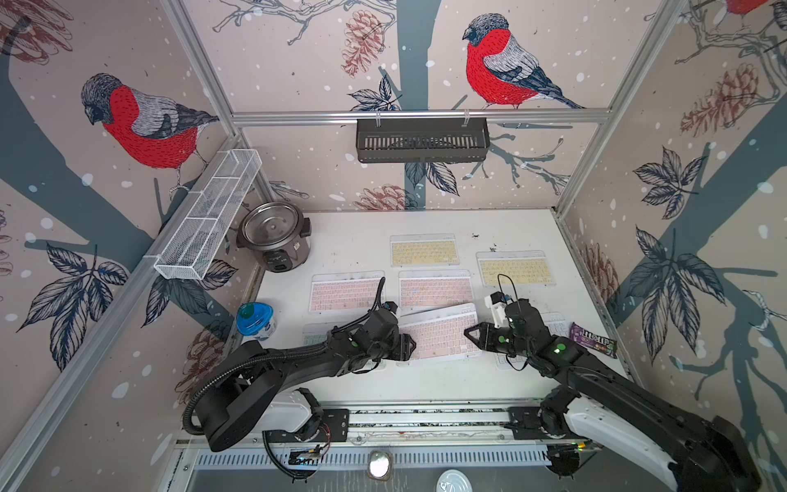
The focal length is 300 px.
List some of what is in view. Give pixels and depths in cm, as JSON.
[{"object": "blue lidded container", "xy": [253, 318], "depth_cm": 83.9}, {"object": "white wire mesh shelf", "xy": [233, 171], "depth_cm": 92.6}, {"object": "steel rice cooker pot", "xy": [281, 240], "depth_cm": 91.8}]
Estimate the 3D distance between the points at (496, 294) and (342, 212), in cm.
75.4
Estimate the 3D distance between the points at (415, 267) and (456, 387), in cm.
40.1
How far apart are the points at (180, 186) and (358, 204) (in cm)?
62.2
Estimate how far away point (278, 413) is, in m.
0.535
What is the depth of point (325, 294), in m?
0.984
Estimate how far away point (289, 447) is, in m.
0.723
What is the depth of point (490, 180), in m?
1.174
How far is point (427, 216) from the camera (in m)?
1.258
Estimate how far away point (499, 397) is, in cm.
80.2
